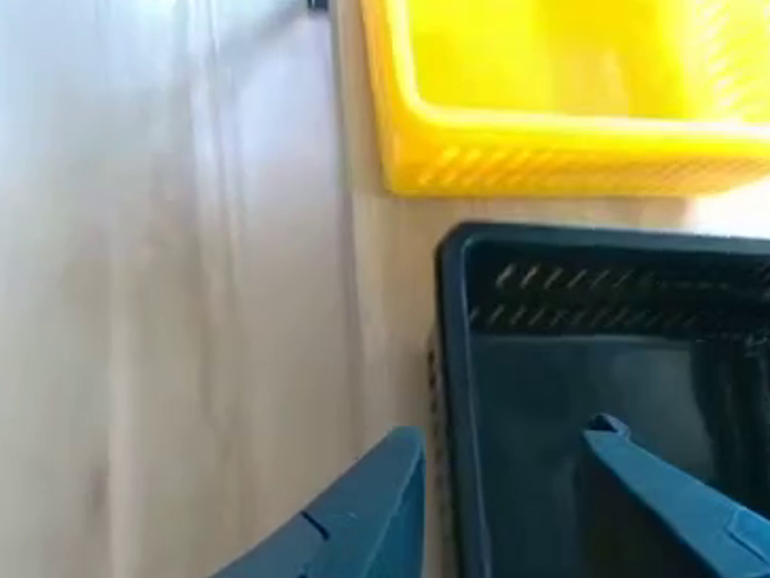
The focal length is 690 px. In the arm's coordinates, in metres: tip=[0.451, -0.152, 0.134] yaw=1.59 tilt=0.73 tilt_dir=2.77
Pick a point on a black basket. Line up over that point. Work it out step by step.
Black basket: at (714, 408)
Going straight down, the gripper lands at: (339, 503)
Gap right in the picture ≈ 0.160 m
Gap up in the picture ≈ 0.043 m
Picture right, in the arm's axes = (cos(yaw), sin(yaw)) = (cos(1.59), sin(1.59)) = (-0.019, 1.000)
Picture up, in the arm's axes = (-sin(yaw), cos(yaw)) = (-1.000, -0.019)
Move = gap right × picture right + gap up × picture up = 0.160 × (-0.019, 1.000) + 0.043 × (-1.000, -0.019) = (-0.046, 0.159) m
Goal = tip + move = (0.451, -0.152) + (-0.046, 0.159) = (0.405, 0.007) m
Length of the move = √((-0.046)² + 0.159²) = 0.166 m
Lined up to begin with (within 0.02 m)? 0.166 ≥ 0.02, so no
